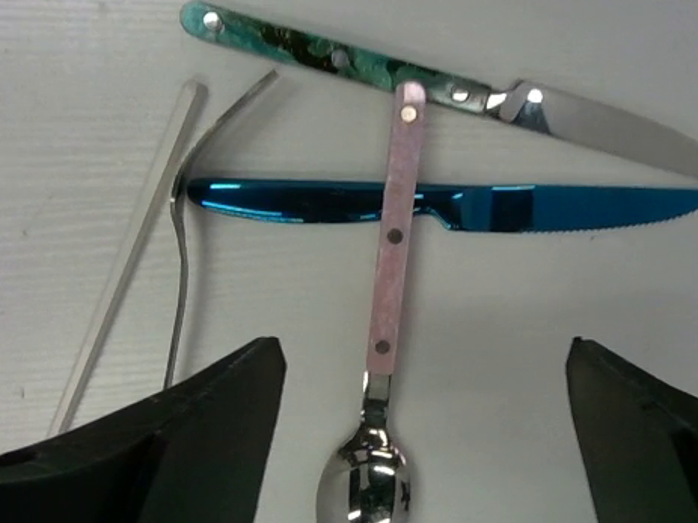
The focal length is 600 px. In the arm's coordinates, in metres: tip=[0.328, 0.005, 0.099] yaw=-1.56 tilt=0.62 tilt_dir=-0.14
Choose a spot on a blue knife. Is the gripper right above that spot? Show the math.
Blue knife: pixel (505, 210)
Spot straight below the gripper: (400, 264)
Error right in the picture ≈ 0.043 m
Error up in the picture ≈ 0.021 m
Picture right, in the arm's axes = (cos(yaw), sin(yaw)) = (cos(-1.56), sin(-1.56)) = (0.011, -1.000)
Picture up, in the arm's axes = (-sin(yaw), cos(yaw)) = (1.000, 0.011)
Move = error right × picture right + error up × picture up = 0.043 × (0.011, -1.000) + 0.021 × (1.000, 0.011) = (0.021, -0.043) m
Goal = tip + move = (0.328, 0.005) + (0.021, -0.043) = (0.349, -0.038) m
Distance to move = √(0.021² + (-0.043)²) = 0.048 m
Lined up (within 0.02 m)? 0.048 ≥ 0.02, so no
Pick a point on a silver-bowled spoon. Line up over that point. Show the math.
Silver-bowled spoon: pixel (364, 483)
Spot straight below the gripper: (400, 264)
Error right in the picture ≈ -0.017 m
Error up in the picture ≈ -0.093 m
Picture right, in the arm's axes = (cos(yaw), sin(yaw)) = (cos(-1.56), sin(-1.56)) = (0.011, -1.000)
Picture up, in the arm's axes = (-sin(yaw), cos(yaw)) = (1.000, 0.011)
Move = error right × picture right + error up × picture up = -0.017 × (0.011, -1.000) + (-0.093) × (1.000, 0.011) = (-0.093, 0.016) m
Goal = tip + move = (0.328, 0.005) + (-0.093, 0.016) = (0.235, 0.021) m
Distance to move = √((-0.093)² + 0.016²) = 0.094 m
Lined up before the move (within 0.02 m)? 0.094 ≥ 0.02, so no
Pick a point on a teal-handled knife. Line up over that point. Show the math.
Teal-handled knife: pixel (532, 106)
Spot straight below the gripper: (400, 264)
Error right in the picture ≈ 0.054 m
Error up in the picture ≈ 0.060 m
Picture right, in the arm's axes = (cos(yaw), sin(yaw)) = (cos(-1.56), sin(-1.56)) = (0.011, -1.000)
Picture up, in the arm's axes = (-sin(yaw), cos(yaw)) = (1.000, 0.011)
Move = error right × picture right + error up × picture up = 0.054 × (0.011, -1.000) + 0.060 × (1.000, 0.011) = (0.061, -0.053) m
Goal = tip + move = (0.328, 0.005) + (0.061, -0.053) = (0.389, -0.048) m
Distance to move = √(0.061² + (-0.053)²) = 0.081 m
Lined up before the move (within 0.02 m)? 0.081 ≥ 0.02, so no
